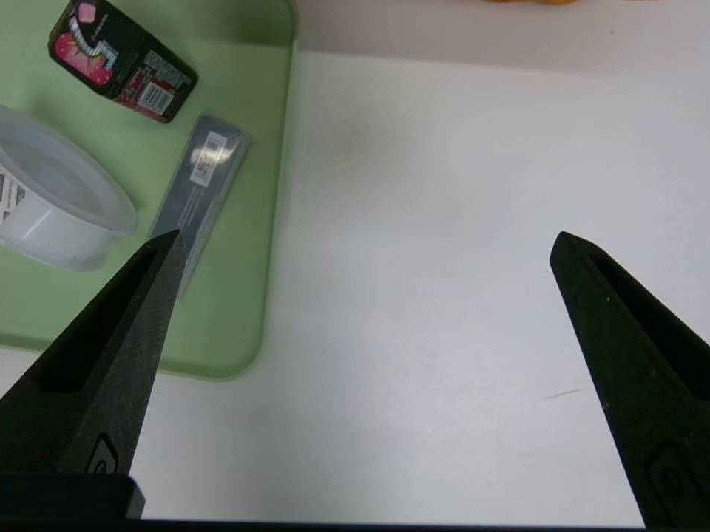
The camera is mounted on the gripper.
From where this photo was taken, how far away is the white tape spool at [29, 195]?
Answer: around 23.1cm
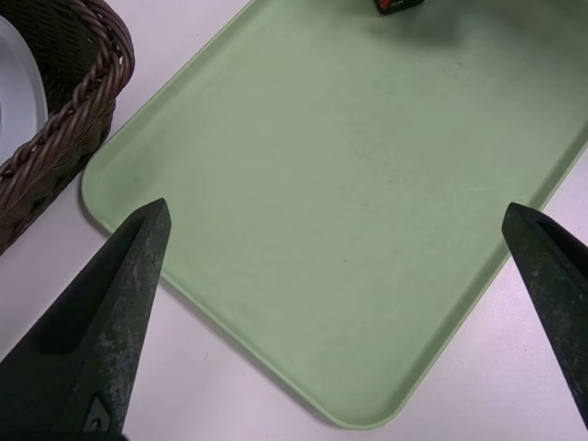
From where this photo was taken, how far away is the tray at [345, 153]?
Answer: around 33.4cm
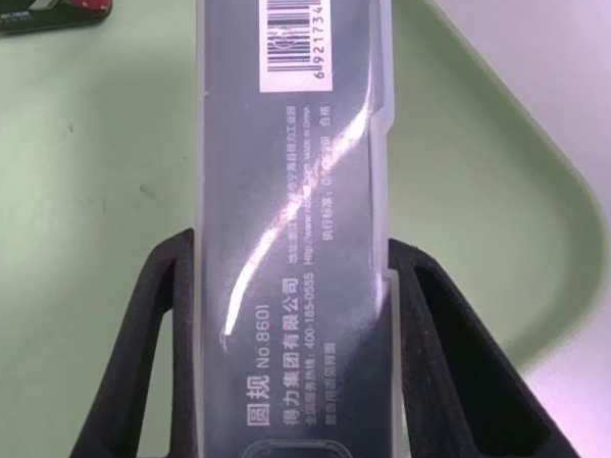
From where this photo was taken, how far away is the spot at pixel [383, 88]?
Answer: around 15.0cm
